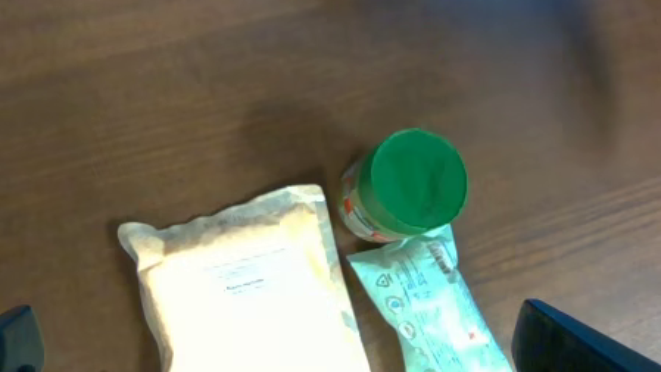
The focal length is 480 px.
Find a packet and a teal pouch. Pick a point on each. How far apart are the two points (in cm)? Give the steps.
Packet: pixel (245, 294), depth ~ 32.4 cm
Teal pouch: pixel (458, 366), depth ~ 32.1 cm
Difference in the image plane ~ 15.2 cm
Depth difference = 32.4 - 32.1 = 0.3 cm
Distance = sqrt(difference in the image plane**2 + depth difference**2) = sqrt(15.2**2 + 0.3**2) = 15.2 cm
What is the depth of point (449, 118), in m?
0.41
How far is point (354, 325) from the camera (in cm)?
34.2
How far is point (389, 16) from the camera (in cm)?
42.8
